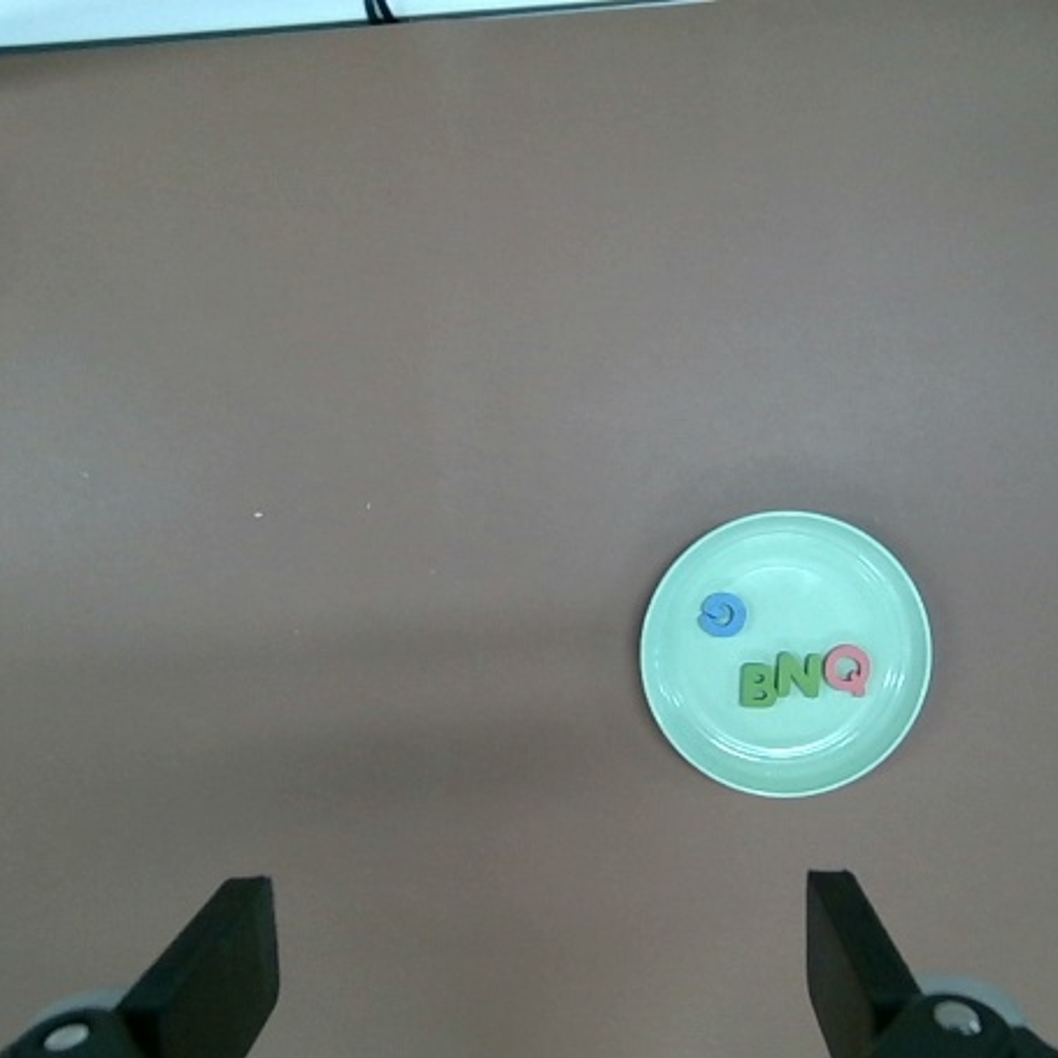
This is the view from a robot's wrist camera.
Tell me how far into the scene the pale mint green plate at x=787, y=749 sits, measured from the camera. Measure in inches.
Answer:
25.0 inches.
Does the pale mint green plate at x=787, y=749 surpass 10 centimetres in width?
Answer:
Yes.
